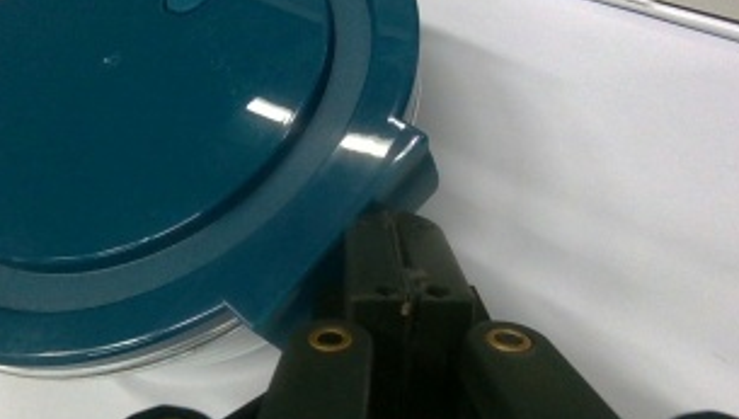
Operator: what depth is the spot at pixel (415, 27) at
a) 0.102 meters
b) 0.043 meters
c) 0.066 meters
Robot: a
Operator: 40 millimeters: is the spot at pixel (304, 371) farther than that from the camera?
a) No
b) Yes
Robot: b
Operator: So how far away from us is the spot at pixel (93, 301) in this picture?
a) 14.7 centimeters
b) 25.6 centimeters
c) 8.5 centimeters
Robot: c
